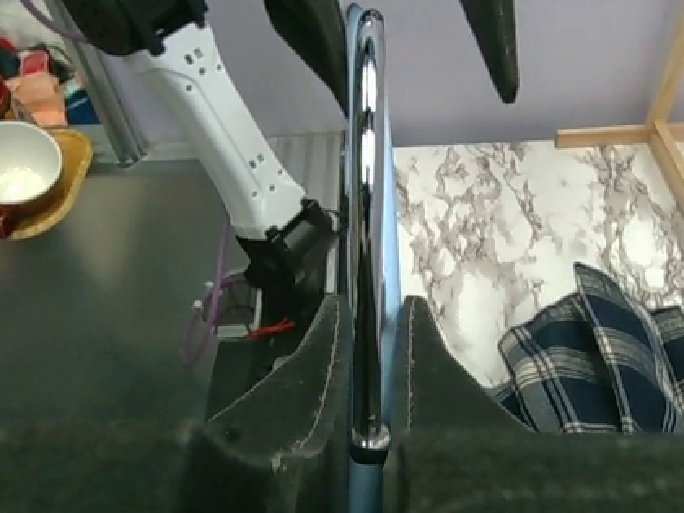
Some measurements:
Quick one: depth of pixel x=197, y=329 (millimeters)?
Looks like 730 mm.

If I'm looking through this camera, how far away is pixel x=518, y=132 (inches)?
Depth: 35.0 in.

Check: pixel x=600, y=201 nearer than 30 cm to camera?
No

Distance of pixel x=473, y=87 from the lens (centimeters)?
Looks like 83.5 cm.

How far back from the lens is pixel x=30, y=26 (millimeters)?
Roughly 1835 mm.

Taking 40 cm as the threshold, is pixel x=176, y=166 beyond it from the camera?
Yes

